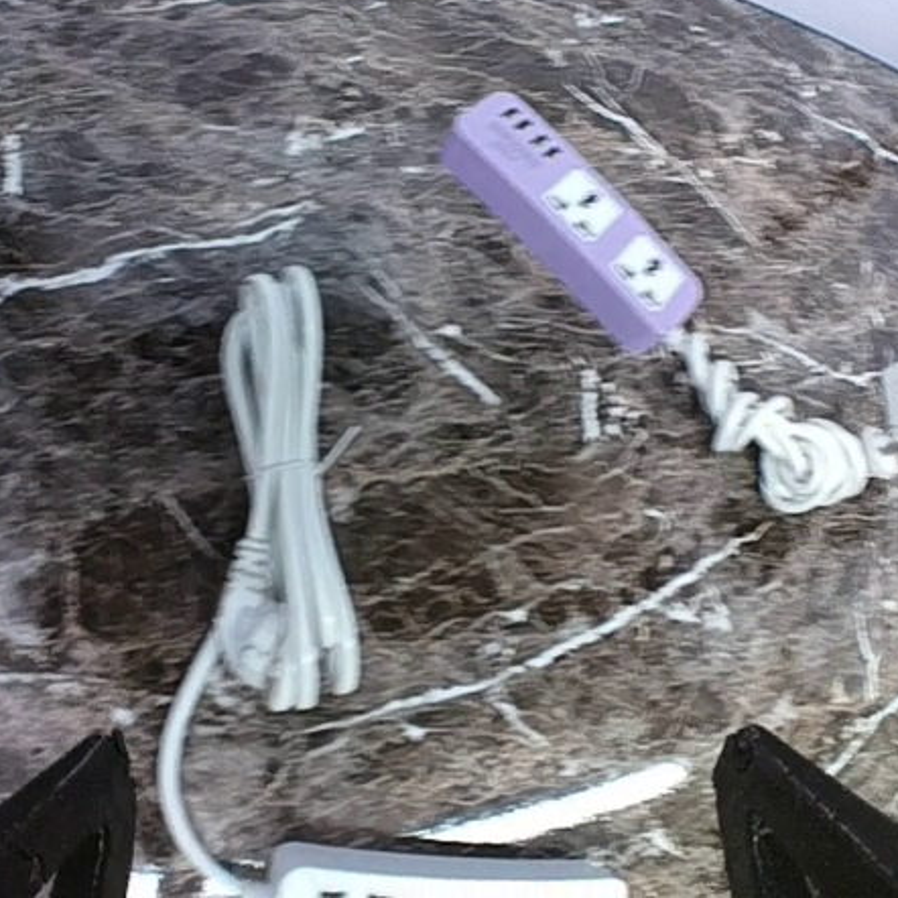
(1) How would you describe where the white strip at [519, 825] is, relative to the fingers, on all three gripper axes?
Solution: 4.4 cm right, then 20.4 cm down, then 12.0 cm forward
